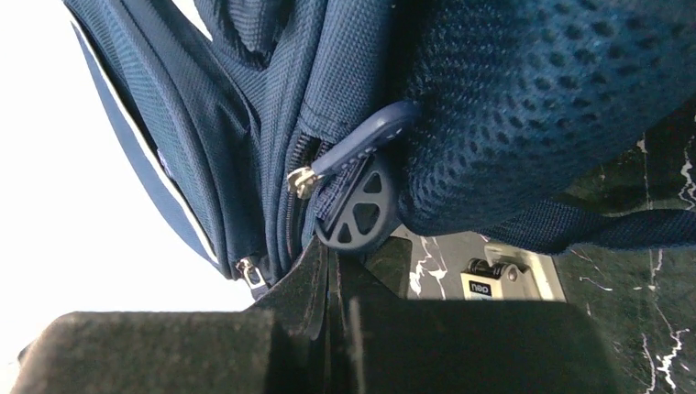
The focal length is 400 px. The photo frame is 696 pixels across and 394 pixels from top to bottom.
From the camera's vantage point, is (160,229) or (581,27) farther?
(160,229)

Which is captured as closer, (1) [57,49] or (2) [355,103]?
(2) [355,103]

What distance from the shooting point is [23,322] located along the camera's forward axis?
0.486 m

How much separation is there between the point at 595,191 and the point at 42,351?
0.176 metres

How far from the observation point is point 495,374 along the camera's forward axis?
0.103ft

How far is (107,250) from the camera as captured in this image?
0.530 m

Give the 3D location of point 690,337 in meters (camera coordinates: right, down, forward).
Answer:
(0.131, 0.054, 0.154)

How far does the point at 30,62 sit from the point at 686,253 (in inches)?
24.47

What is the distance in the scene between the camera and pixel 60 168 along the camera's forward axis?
0.490 metres

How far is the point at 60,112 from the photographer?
482 millimetres

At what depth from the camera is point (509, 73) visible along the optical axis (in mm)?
80

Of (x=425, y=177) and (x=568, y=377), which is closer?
(x=568, y=377)

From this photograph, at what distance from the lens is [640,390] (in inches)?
7.22

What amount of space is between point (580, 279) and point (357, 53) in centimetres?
15.2

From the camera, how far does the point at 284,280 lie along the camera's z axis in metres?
0.099

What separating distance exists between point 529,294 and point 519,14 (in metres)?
0.149

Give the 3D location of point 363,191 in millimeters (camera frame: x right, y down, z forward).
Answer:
(4, -1, 111)
